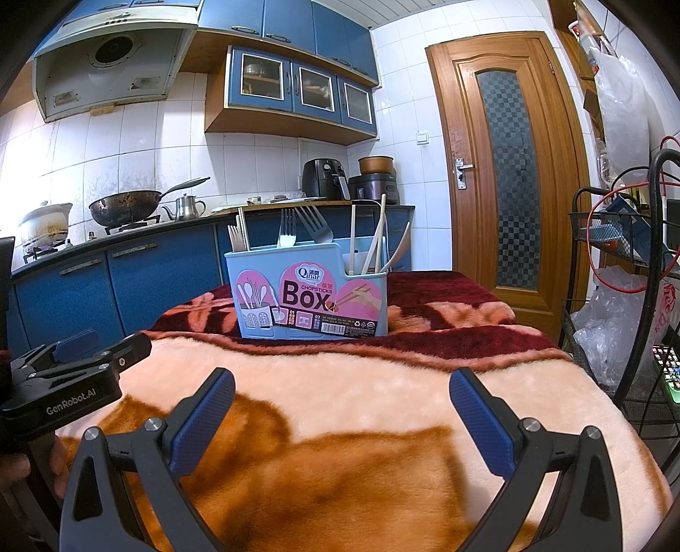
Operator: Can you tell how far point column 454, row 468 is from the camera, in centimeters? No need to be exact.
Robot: ~11 centimeters.
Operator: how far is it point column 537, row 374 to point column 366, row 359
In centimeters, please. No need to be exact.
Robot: ~16 centimeters.
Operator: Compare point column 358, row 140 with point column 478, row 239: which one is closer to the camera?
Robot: Point column 478, row 239.
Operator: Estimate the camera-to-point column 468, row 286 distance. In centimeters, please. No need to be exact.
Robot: ~43 centimeters.
